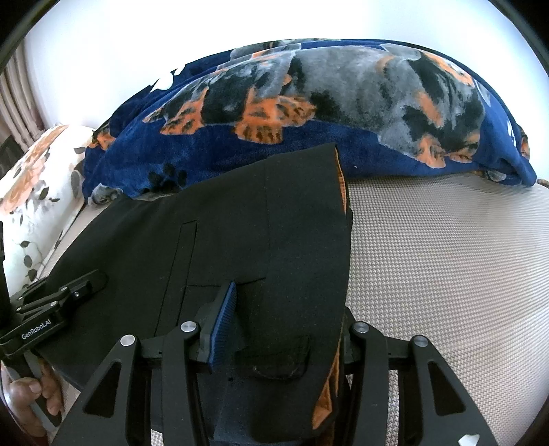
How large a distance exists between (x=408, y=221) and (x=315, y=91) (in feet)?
0.473

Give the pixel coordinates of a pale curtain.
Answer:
(17,102)

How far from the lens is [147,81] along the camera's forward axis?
0.962 feet

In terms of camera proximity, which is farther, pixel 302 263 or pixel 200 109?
pixel 200 109

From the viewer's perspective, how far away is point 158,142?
0.218 m

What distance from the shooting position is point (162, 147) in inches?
8.64

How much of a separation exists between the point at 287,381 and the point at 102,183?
38.7cm

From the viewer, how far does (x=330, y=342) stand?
0.078 metres

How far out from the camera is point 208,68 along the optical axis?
0.253 meters

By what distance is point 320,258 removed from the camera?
10.5cm

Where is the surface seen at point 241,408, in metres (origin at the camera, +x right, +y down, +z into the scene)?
(-0.016, 0.086, 0.076)

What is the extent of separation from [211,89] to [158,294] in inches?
8.55

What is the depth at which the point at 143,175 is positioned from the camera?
0.793ft

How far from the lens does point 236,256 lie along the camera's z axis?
0.131 meters

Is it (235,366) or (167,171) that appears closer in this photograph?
(235,366)

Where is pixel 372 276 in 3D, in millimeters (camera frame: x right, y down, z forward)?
(70, 31, 137)

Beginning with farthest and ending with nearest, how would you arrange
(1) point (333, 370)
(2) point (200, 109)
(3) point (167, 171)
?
(3) point (167, 171), (2) point (200, 109), (1) point (333, 370)
